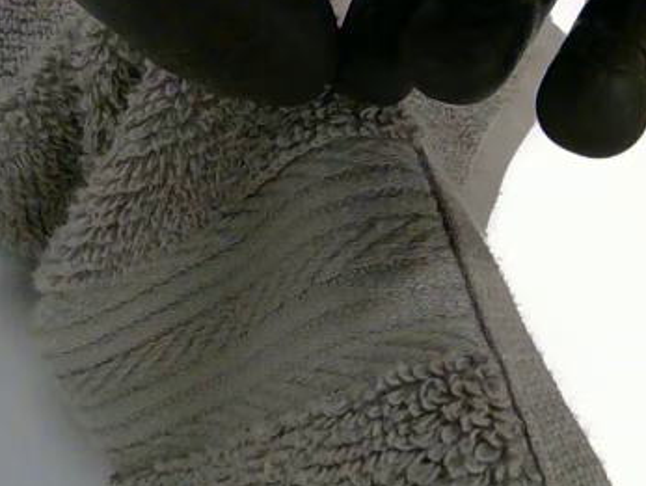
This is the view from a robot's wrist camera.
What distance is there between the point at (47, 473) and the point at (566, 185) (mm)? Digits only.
250
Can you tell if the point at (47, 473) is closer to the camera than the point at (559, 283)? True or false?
true
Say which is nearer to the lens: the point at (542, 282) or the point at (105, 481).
point at (105, 481)
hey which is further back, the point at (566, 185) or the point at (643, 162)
point at (643, 162)
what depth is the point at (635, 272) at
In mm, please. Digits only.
323
